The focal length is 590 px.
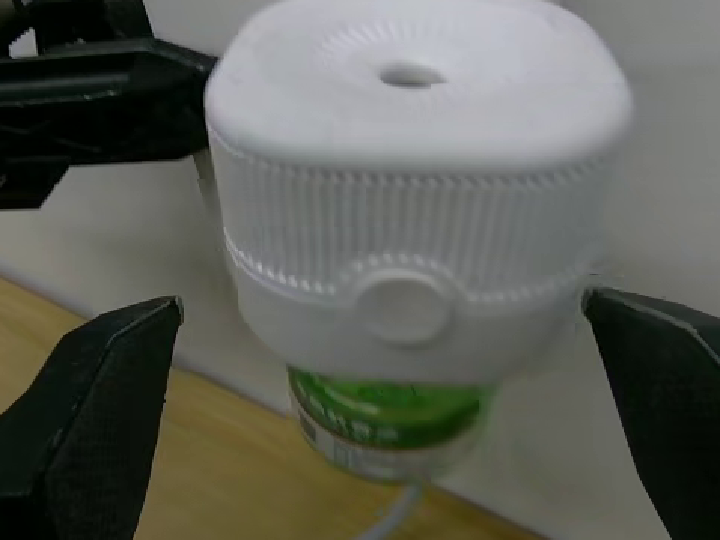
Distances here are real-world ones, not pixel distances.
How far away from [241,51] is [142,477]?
0.06m

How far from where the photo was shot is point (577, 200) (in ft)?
0.25

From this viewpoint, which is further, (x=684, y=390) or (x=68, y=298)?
(x=68, y=298)

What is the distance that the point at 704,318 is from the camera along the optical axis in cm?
8.1

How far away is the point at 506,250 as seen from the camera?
0.08m

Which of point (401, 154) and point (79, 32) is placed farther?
point (79, 32)

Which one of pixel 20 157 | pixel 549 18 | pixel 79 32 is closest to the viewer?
pixel 549 18

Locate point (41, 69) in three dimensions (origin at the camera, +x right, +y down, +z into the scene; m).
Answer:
(-0.068, -0.043, 0.120)

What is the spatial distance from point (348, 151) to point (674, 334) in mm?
50

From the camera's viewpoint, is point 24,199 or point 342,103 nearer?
point 342,103

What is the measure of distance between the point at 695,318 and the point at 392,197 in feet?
0.15

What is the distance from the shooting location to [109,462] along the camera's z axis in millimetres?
71

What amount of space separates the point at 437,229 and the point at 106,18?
128mm

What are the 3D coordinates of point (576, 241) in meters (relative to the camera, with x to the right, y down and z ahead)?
(0.030, -0.004, 0.083)

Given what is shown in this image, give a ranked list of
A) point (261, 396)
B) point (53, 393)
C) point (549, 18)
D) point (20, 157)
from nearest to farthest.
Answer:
point (53, 393) < point (549, 18) < point (20, 157) < point (261, 396)

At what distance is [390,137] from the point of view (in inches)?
2.71

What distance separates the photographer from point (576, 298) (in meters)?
0.09

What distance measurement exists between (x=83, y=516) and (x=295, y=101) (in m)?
0.06

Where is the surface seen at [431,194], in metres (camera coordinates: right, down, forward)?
(0.009, -0.009, 0.071)

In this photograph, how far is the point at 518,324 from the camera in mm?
86

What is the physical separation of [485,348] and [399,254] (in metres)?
0.02

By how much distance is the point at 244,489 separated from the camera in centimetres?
31.6

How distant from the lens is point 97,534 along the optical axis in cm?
6.7
